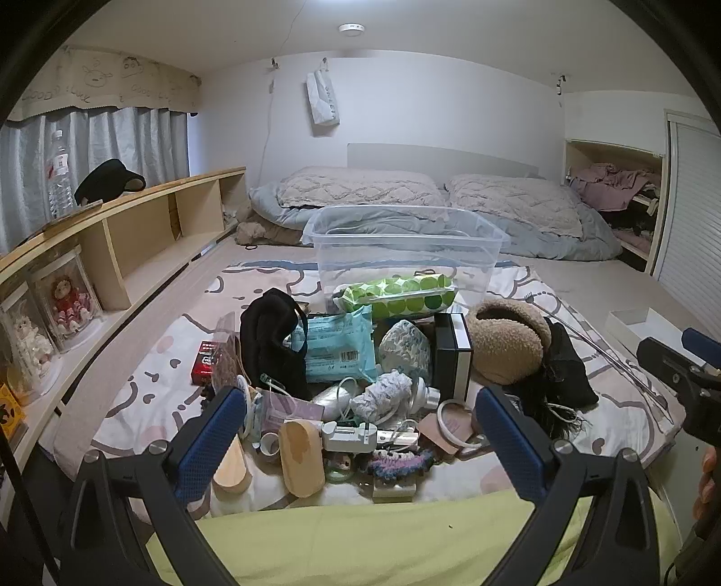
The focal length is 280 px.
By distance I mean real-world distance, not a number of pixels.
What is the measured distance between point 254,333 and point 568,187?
171.1 centimetres

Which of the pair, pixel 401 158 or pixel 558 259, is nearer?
pixel 558 259

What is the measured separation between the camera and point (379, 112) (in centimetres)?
115.9

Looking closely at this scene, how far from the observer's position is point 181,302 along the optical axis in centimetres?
60.7

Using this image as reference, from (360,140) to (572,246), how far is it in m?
1.146

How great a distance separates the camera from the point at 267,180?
1327 mm

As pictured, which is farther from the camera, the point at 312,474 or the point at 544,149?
the point at 544,149

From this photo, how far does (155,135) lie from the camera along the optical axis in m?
0.797

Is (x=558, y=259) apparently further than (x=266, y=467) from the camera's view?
Yes

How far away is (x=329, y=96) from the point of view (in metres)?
1.039

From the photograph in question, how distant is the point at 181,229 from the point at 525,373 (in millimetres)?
1410

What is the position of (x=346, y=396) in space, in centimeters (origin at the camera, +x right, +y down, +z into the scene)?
(-1.5, 11.4, 34.8)

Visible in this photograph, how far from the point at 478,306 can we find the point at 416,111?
4.089 feet

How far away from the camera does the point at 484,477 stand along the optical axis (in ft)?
0.856

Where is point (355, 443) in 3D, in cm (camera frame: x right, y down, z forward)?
(-0.3, 14.3, 27.1)

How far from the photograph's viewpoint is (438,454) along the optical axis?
11.44 inches

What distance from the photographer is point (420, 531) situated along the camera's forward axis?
18.0cm
